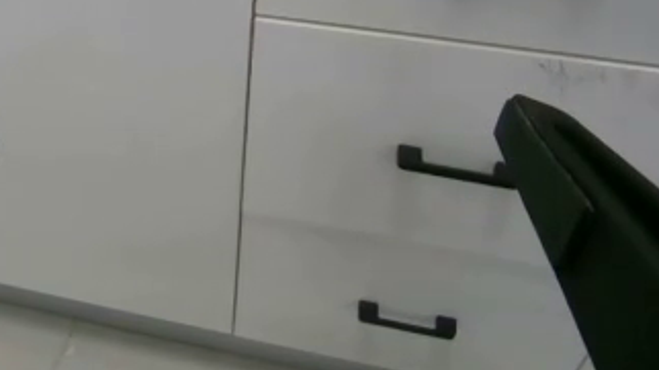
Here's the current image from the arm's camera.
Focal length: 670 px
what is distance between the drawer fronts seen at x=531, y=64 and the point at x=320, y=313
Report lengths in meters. Best guess: 0.353 m.
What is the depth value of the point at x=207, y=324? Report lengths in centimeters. I'd estimate 78.2 cm.
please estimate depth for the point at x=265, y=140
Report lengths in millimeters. Around 613 mm.
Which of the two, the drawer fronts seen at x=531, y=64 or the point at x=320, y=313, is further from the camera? The more distant is the point at x=320, y=313.
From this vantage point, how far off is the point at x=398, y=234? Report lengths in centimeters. 66.5 cm, roughly.
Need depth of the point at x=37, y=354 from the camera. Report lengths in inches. Roughly 32.5 in.
